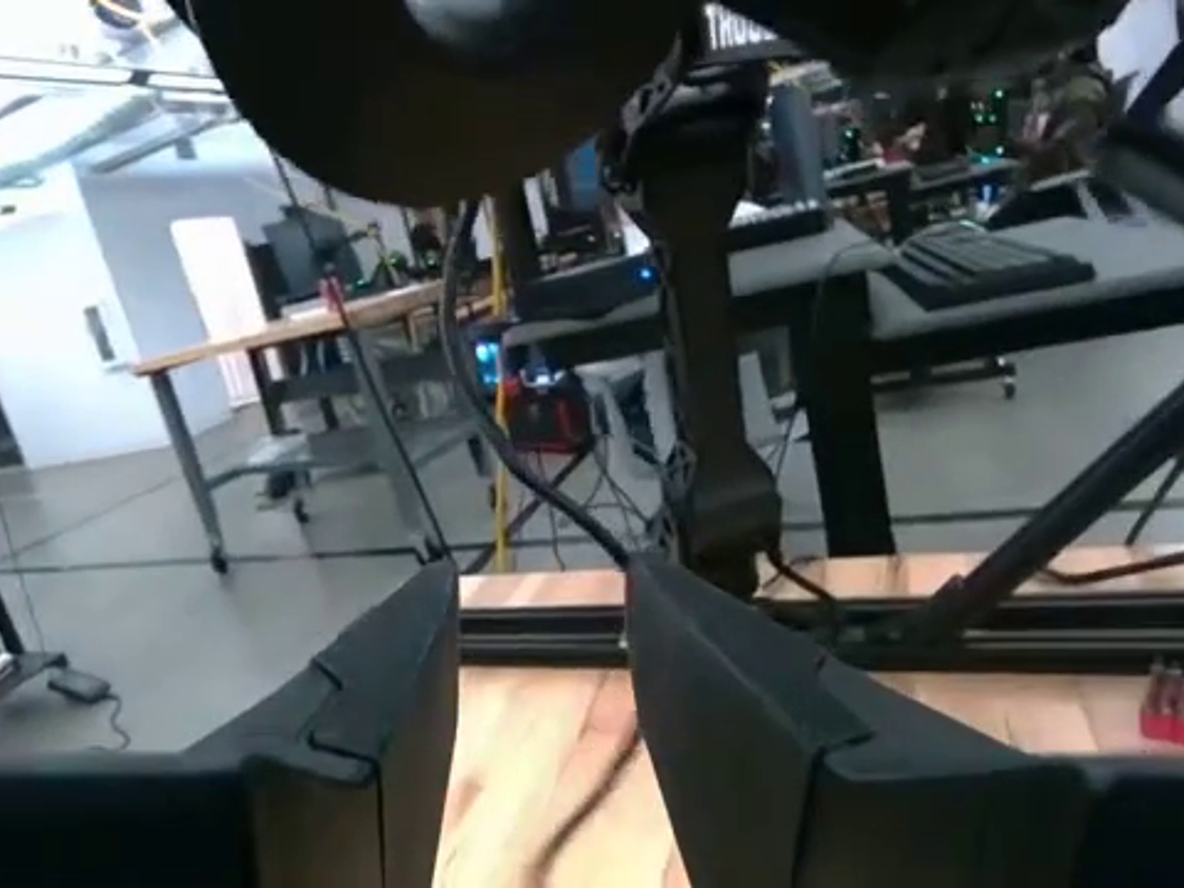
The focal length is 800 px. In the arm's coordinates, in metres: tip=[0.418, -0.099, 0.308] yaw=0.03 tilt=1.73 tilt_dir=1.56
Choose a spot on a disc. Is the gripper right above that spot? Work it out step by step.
Disc: at (413, 114)
Where the gripper would land: (556, 591)
Gap right in the picture: about -0.004 m
Gap up in the picture: about -0.008 m (as if seen from straight overhead; perspective puts the point's pixel above the landing spot)
Picture right, in the arm's axes = (cos(yaw), sin(yaw)) = (cos(0.03), sin(0.03)) = (1.000, 0.030)
Picture up, in the arm's axes = (-sin(yaw), cos(yaw)) = (-0.030, 1.000)
Move = gap right * picture right + gap up * picture up = -0.004 * (1.000, 0.030) + (-0.008) * (-0.030, 1.000) = (-0.004, -0.008) m
Goal = tip + move = (0.418, -0.099) + (-0.004, -0.008) = (0.414, -0.107) m
Distance to move = sqrt((-0.004)^2 + (-0.008)^2) = 0.009 m
Lined up (within 0.02 m)? 0.009 < 0.02, so yes
